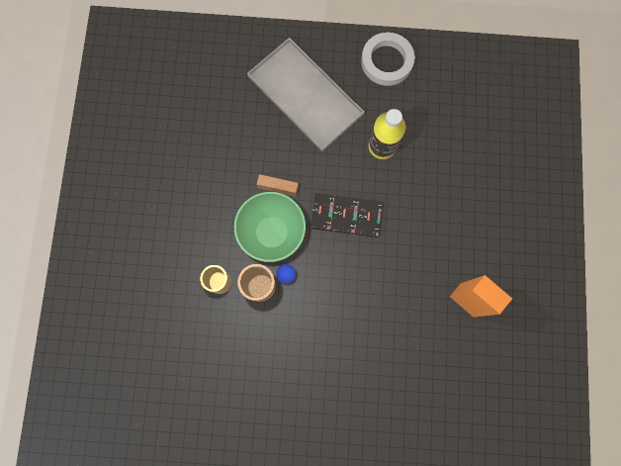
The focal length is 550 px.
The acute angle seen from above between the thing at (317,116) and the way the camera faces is 45°.
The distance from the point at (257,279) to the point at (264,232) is 3.9 in.
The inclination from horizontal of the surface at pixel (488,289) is 0°.
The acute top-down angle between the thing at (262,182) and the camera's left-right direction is 13°.
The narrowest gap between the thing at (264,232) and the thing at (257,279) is 0.5 in.
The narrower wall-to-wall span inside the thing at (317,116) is 4.7 in.
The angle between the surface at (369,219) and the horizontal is 0°.
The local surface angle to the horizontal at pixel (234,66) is 0°.
